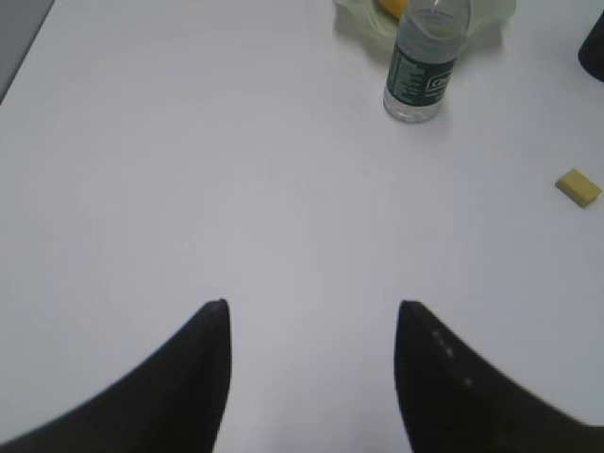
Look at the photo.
> Going 0.12 metres along the direction the fingers point: short of the yellow eraser @ <581, 191> still?
A) Yes
B) No
A) Yes
> Given the gripper's current pointing direction, how far ahead of the fingertips is the bottle @ <432, 27>?
A) 0.319 metres
B) 0.210 metres
C) 0.483 metres
D) 0.731 metres
A) 0.319 metres
> In which direction and by how much should the end effector translate sideways to align with the yellow eraser @ <581, 191>?
A) left 0.246 metres
B) right 0.246 metres
B) right 0.246 metres
> vertical offset of the bottle @ <432, 27> from the tool axis in the end effector's frame?
A) up 0.075 metres
B) down 0.075 metres
A) up 0.075 metres
> is the bottle @ <432, 27> left of the jaws
A) No
B) Yes
A) No
